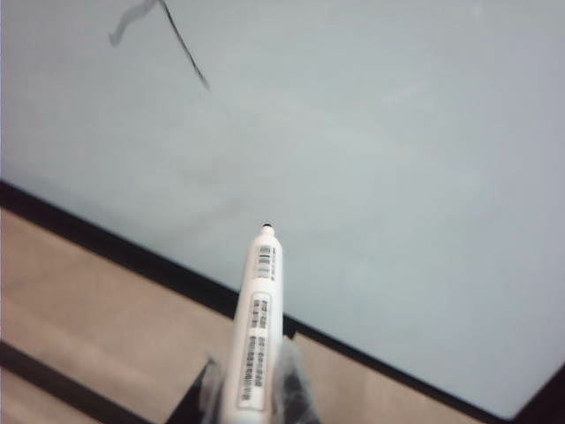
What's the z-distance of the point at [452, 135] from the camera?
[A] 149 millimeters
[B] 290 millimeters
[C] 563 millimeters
[B]
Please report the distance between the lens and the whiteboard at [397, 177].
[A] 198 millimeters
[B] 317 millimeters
[B]
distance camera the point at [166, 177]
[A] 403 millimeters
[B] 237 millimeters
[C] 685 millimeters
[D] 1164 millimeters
[A]
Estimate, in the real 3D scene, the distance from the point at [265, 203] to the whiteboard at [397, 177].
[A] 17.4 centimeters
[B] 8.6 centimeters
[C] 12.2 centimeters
[C]
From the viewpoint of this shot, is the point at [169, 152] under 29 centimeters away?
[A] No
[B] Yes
[A]
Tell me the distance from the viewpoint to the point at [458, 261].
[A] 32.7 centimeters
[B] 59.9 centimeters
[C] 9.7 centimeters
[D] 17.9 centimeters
[A]
